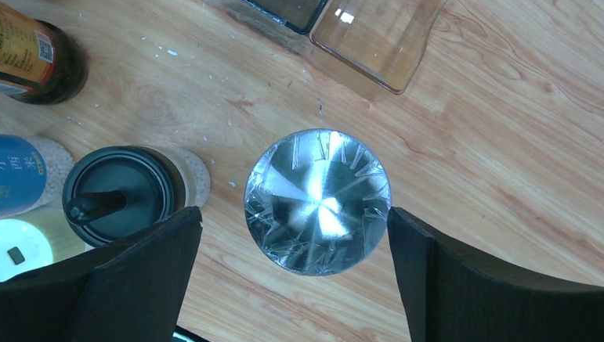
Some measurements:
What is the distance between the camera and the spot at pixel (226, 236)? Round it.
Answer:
It's roughly 30 cm from the lens.
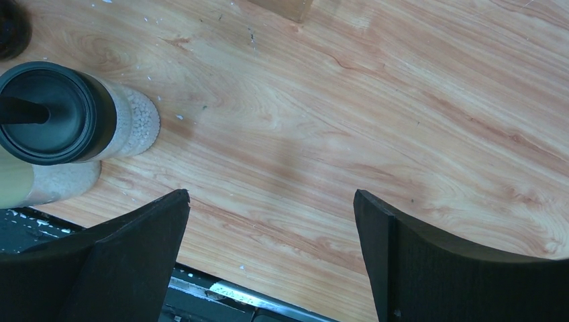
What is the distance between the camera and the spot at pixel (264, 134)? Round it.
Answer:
It's roughly 29 cm from the lens.
